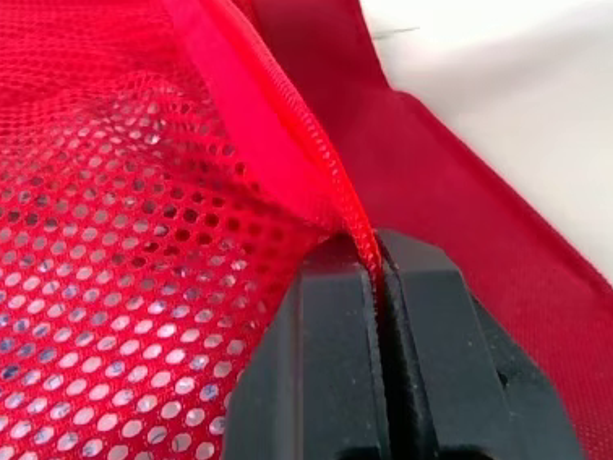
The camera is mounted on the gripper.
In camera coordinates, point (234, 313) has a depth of 109 millimeters.
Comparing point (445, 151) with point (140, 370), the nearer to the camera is point (140, 370).
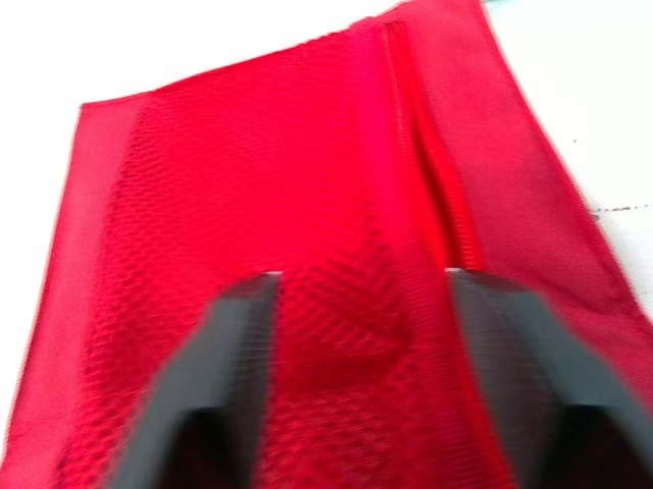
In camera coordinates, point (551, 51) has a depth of 147 millimeters.
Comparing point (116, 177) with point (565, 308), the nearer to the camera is point (565, 308).
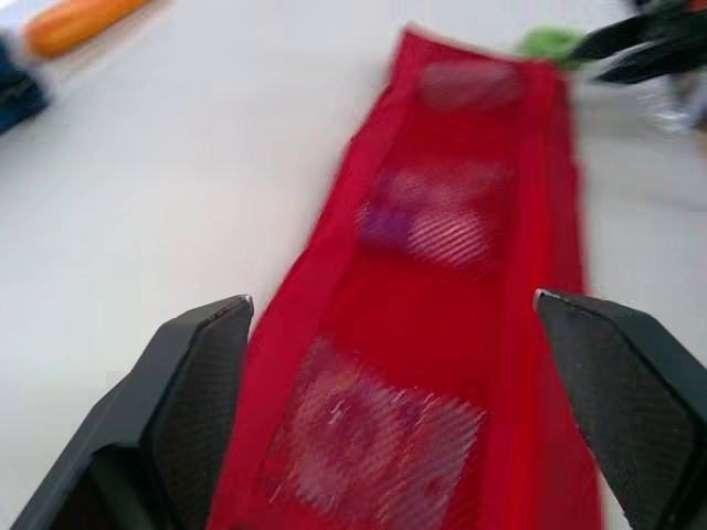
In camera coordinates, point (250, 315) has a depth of 101 millimeters.
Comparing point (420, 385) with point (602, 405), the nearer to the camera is point (602, 405).
